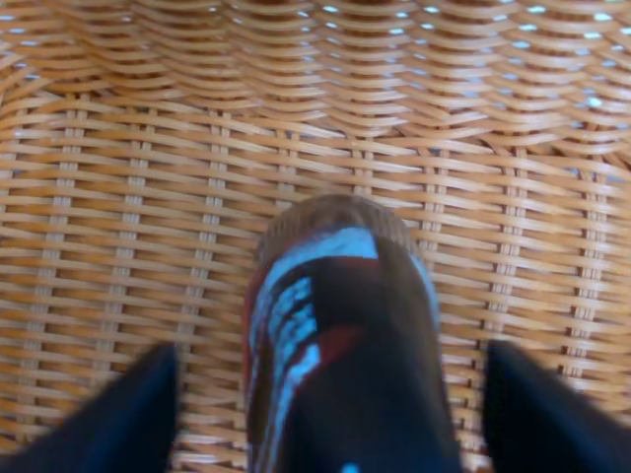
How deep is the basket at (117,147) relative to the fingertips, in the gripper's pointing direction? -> 3.4 in
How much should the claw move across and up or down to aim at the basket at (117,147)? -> 2.5 in left and 1.1 in up
